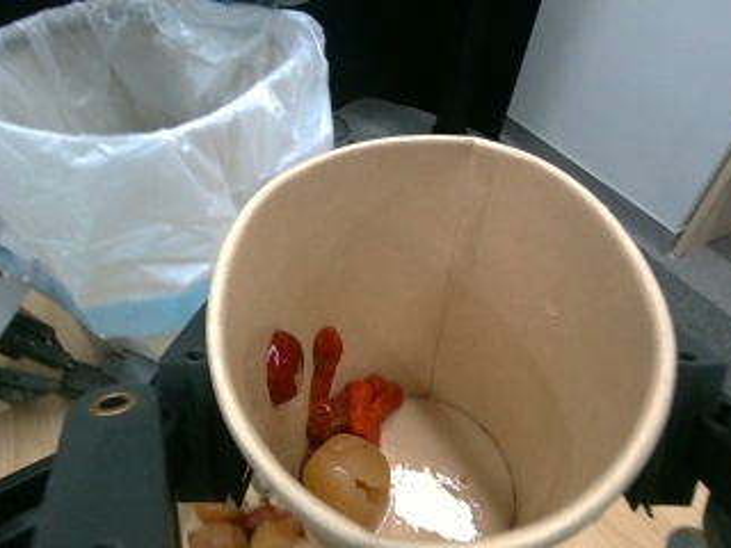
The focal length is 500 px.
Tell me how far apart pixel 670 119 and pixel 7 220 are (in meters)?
1.55

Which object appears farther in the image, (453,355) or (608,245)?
(453,355)

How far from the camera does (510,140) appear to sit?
74.89 inches

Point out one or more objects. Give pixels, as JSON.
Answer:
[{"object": "pale round fruit", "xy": [346, 480]}]

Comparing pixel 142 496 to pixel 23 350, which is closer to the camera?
pixel 142 496

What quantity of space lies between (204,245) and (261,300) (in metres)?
0.20

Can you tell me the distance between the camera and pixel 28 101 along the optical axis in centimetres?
33.1

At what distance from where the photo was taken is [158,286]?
0.28 m

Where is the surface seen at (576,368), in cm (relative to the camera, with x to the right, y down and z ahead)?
(3.9, 1.8, 9.2)

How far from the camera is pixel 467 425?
15.4 centimetres

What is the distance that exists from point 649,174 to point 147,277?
1.55 m

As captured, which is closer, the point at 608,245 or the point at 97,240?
the point at 608,245

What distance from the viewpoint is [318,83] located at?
12.66 inches

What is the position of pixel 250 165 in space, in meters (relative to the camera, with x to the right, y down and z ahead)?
(-0.064, -0.061, 0.279)

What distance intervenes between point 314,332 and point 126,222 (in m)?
0.17

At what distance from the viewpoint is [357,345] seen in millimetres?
144

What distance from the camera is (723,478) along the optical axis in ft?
0.22

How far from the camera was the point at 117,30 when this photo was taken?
1.217 feet
